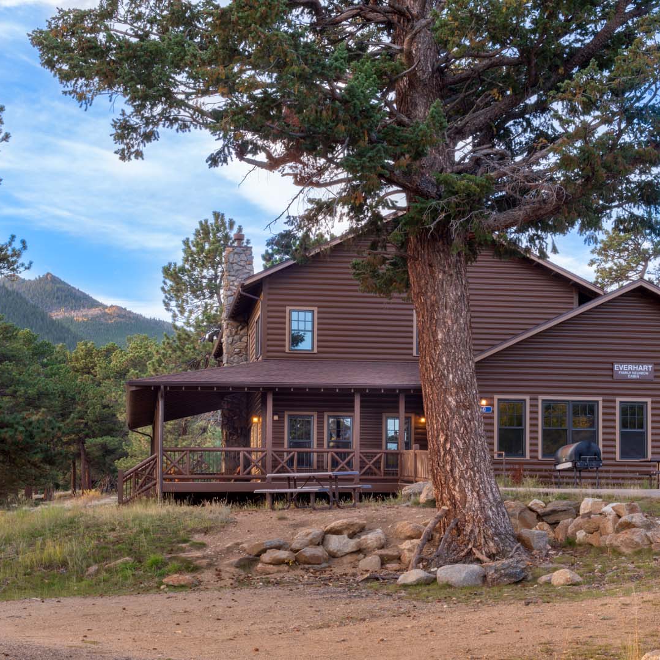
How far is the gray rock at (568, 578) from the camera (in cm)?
1210.9
